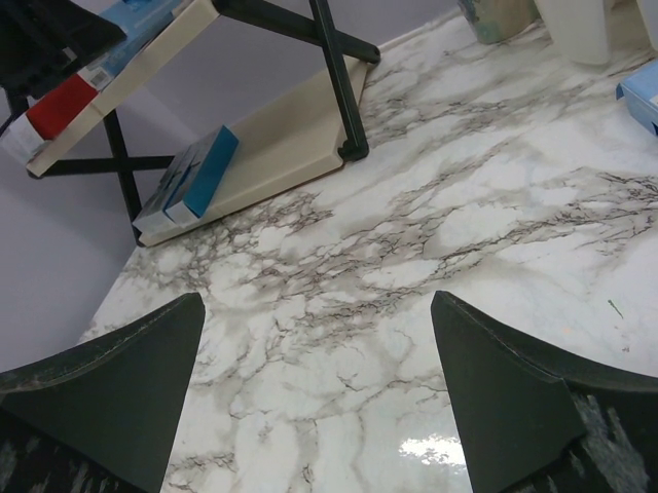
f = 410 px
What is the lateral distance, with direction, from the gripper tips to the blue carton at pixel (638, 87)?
Maybe 213 millimeters to the right.
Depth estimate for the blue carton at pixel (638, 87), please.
It's roughly 267 millimeters from the lens.
